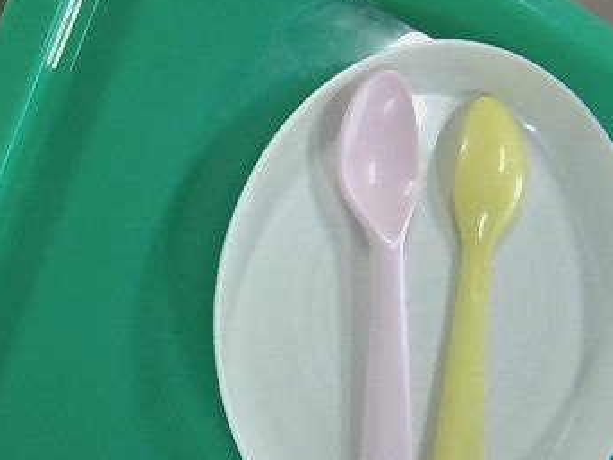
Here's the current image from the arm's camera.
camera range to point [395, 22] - 0.300 m
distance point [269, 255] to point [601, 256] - 0.142 m
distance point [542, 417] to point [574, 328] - 0.037 m
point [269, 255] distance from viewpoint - 0.273 m
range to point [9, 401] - 0.237 m
